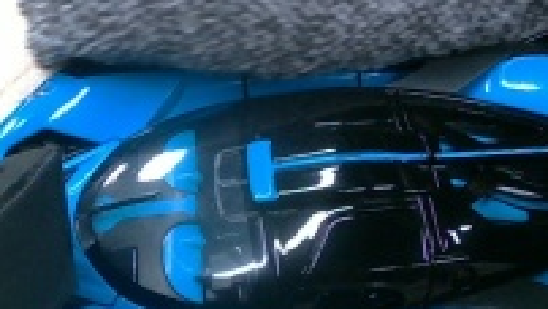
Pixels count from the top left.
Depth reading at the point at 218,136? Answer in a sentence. The point at 218,136 sits about 4.4 inches away.
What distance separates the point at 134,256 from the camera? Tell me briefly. Somewhere near 4.0 inches.
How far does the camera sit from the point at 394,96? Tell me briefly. Maybe 4.4 inches.
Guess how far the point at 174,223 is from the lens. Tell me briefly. 4.1 inches from the camera.
